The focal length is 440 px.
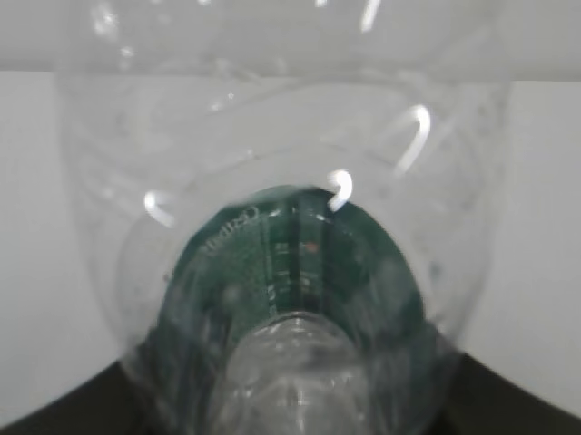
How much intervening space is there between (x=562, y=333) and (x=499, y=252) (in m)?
0.044

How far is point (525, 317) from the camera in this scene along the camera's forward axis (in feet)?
0.559

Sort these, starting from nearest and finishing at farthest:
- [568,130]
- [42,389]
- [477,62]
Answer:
[42,389] → [568,130] → [477,62]

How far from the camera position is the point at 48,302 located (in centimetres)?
17.5

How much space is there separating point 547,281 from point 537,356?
0.040 m

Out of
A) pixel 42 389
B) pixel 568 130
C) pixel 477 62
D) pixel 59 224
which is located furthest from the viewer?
pixel 477 62

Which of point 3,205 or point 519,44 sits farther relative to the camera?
point 519,44

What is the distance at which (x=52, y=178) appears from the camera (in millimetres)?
240

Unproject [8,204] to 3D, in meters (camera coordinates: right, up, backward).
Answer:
(-0.141, -0.002, -0.223)

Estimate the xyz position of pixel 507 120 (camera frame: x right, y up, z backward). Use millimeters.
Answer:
(145, 54, -302)

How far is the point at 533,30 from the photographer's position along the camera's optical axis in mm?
362

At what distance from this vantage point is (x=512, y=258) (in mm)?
196

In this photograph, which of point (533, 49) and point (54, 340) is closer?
point (54, 340)

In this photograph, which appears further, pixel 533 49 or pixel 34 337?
pixel 533 49

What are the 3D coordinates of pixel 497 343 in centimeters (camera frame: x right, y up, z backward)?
(7.3, -5.2, -16.1)

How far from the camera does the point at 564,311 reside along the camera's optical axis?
17.2 cm

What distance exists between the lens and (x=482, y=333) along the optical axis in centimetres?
16.5

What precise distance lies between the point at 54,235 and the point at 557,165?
265 mm

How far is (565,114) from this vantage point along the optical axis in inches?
11.96

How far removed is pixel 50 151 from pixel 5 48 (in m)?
0.172

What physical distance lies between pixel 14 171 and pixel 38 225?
2.17 inches

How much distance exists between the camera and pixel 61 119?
297 millimetres

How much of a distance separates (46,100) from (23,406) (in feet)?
0.779
